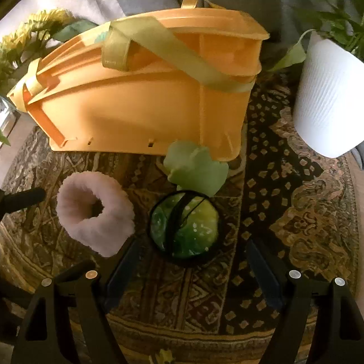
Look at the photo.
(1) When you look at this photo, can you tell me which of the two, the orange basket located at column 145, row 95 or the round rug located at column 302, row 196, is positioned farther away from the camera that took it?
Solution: The round rug
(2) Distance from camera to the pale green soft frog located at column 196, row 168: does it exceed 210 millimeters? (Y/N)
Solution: N
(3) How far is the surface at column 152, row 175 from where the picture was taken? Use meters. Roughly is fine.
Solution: 0.20 meters
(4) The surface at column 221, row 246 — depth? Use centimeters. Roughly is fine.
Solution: 15 centimeters
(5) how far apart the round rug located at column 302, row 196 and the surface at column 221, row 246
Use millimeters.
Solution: 113 millimeters
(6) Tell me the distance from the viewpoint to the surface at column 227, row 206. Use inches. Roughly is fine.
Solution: 7 inches
